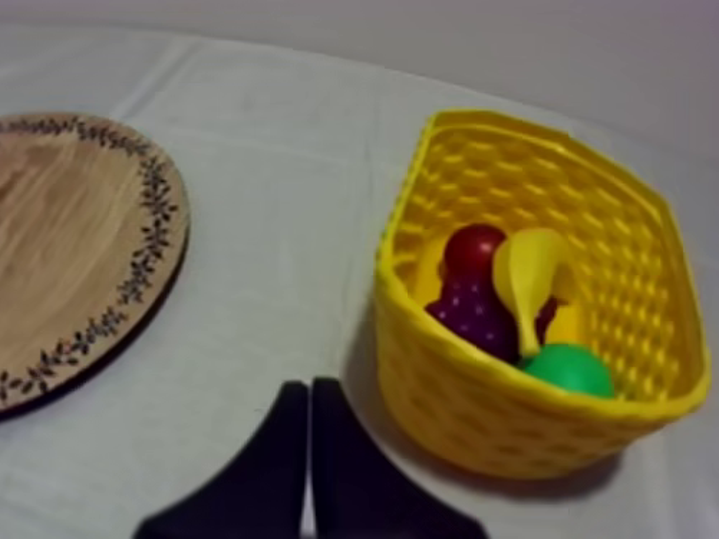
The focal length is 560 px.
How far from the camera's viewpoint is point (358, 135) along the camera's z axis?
19.45 inches

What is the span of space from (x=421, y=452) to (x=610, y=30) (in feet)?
1.707

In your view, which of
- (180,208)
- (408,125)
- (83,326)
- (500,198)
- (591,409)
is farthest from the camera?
(408,125)

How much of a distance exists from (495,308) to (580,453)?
0.097 metres

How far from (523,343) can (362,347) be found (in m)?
0.098

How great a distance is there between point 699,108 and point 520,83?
243 mm

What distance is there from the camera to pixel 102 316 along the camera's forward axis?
0.298 m

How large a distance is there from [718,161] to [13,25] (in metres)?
0.950

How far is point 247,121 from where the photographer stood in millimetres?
481

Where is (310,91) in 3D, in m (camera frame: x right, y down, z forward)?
(-0.048, -0.180, 0.539)

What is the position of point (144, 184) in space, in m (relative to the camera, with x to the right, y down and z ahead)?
(-0.156, -0.063, 0.381)

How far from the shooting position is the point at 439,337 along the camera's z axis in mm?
211

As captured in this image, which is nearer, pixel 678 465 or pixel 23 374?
pixel 23 374

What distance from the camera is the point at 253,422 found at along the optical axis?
284mm

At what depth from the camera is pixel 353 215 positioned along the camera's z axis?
415 millimetres

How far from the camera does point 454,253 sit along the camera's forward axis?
36.4 centimetres

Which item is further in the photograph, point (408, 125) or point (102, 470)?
point (408, 125)

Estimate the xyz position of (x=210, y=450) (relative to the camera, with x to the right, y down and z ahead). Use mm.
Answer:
(-76, 93, 267)

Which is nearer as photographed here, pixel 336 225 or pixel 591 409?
pixel 591 409

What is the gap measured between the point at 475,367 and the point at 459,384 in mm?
17

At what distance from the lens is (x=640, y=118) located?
1.998ft

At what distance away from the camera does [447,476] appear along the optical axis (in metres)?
0.280

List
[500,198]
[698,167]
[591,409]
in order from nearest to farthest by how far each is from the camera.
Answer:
[591,409], [500,198], [698,167]
